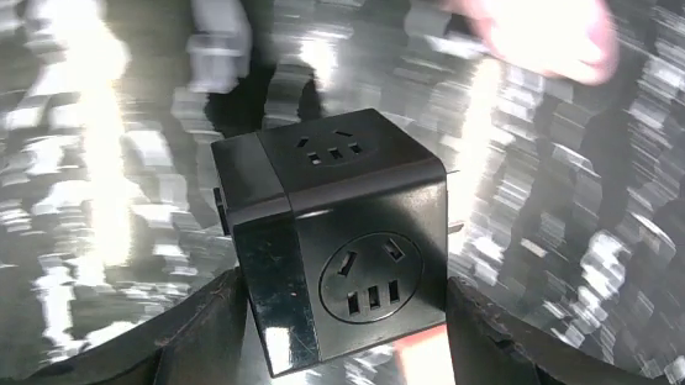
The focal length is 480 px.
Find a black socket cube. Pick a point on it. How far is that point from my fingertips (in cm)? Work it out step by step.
Where the fingertips would meet: at (348, 284), depth ~ 14.9 cm
Black socket cube: at (330, 236), depth ~ 12.3 cm
Forward = object depth - fingertip depth = 12.3 - 14.9 = -2.6 cm
Right of the fingertips ~ -0.4 cm
Down from the fingertips ~ -1.6 cm
Distance = sqrt(forward**2 + right**2 + down**2) = sqrt((-2.6)**2 + (-0.4)**2 + (-1.6)**2) = 3.1 cm
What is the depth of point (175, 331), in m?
0.094
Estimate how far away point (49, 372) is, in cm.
7.4
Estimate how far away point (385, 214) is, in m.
0.126
